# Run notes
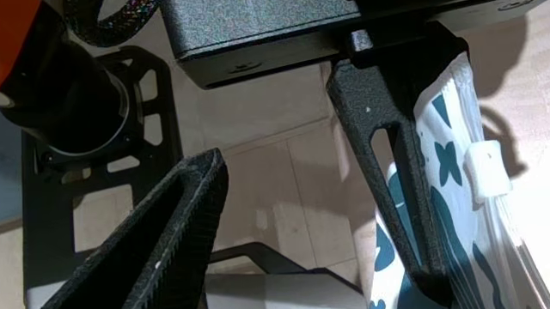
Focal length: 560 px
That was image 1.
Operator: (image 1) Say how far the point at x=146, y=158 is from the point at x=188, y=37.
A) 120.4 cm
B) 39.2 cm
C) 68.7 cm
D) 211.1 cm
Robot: B
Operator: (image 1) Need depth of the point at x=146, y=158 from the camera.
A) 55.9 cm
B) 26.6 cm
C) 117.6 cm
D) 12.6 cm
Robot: A
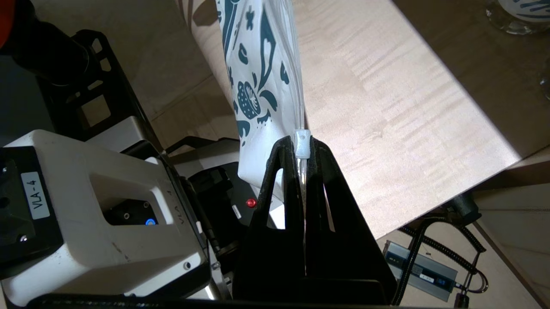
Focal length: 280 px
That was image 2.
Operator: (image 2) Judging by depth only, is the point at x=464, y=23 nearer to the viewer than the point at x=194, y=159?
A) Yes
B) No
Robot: A
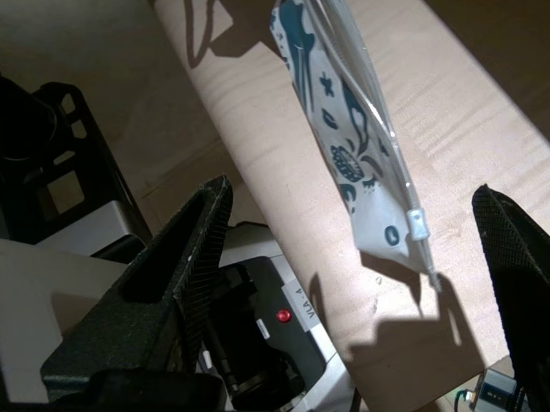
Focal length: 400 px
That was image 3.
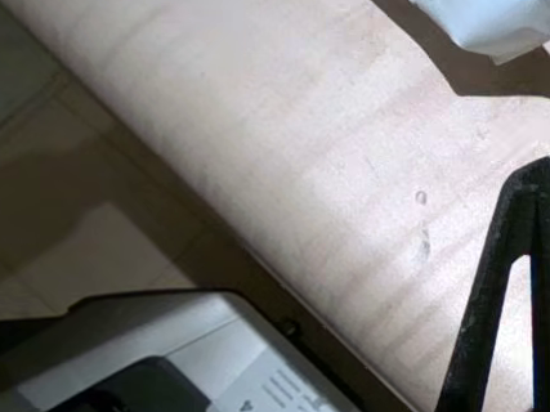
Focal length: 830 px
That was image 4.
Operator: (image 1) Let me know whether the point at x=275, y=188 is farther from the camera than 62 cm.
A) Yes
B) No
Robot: A
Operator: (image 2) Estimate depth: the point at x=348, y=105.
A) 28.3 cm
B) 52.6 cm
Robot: A
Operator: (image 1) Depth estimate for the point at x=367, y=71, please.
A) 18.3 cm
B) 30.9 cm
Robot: A
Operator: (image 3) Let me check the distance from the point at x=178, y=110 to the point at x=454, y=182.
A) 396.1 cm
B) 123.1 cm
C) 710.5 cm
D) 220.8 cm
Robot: B
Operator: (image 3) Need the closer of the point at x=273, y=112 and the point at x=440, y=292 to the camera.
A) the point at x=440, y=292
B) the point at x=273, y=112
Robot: A
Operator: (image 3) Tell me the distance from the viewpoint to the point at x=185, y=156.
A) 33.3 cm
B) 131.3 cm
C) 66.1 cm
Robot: B
